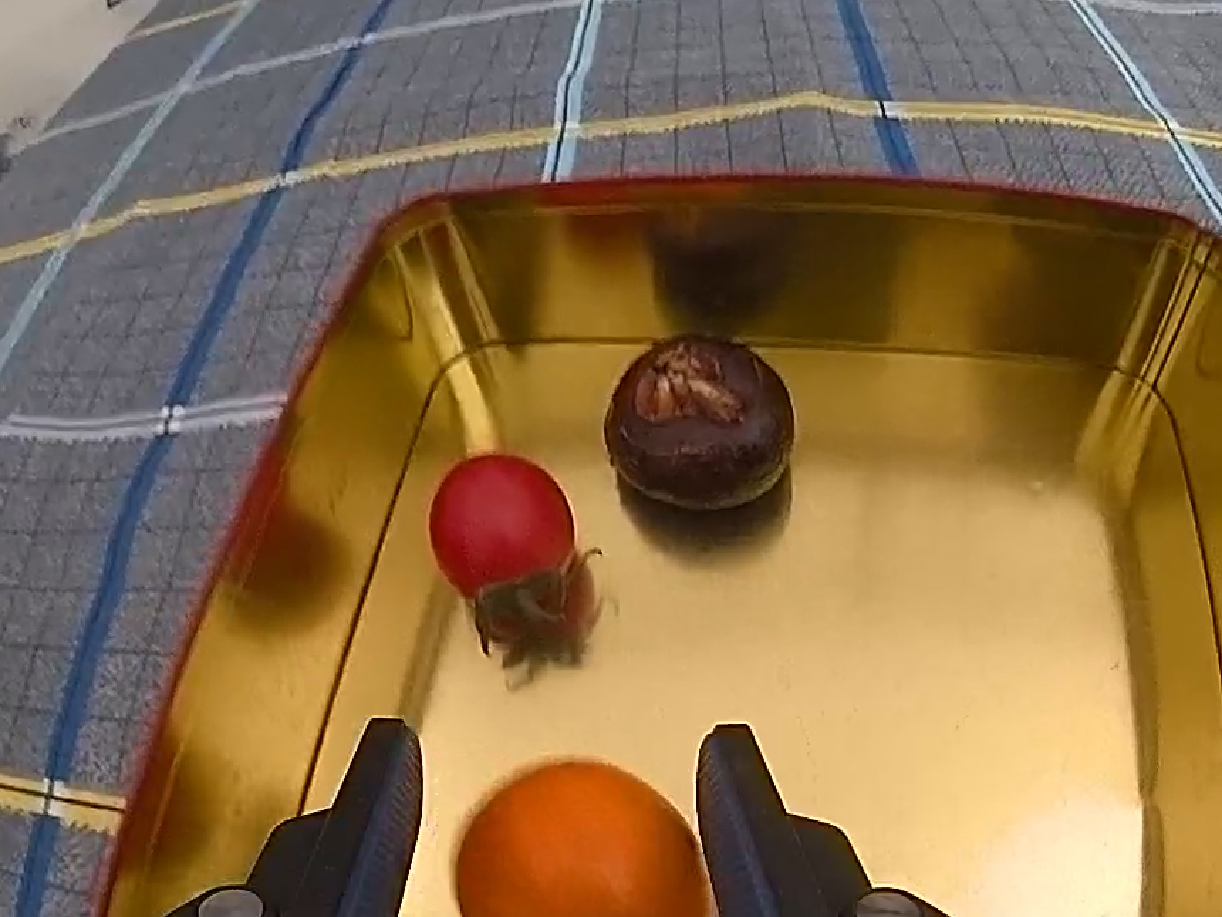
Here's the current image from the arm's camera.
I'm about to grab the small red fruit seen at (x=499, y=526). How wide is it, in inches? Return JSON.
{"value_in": 0.9}
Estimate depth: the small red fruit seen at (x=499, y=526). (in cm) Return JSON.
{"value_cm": 15.5}
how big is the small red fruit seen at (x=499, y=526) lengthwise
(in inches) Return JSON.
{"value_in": 1.6}
